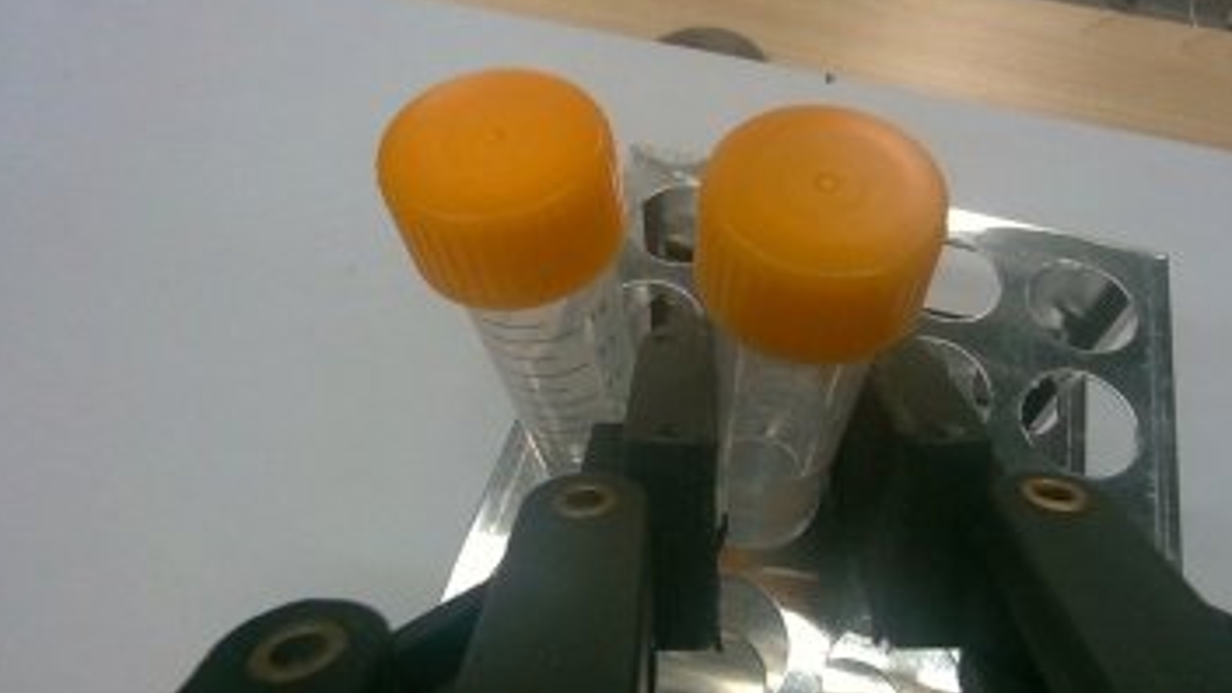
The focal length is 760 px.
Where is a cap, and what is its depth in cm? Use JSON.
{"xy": [495, 166], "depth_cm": 6.5}
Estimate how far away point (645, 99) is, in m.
0.257
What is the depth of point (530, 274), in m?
0.068
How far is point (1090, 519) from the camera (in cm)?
6.9
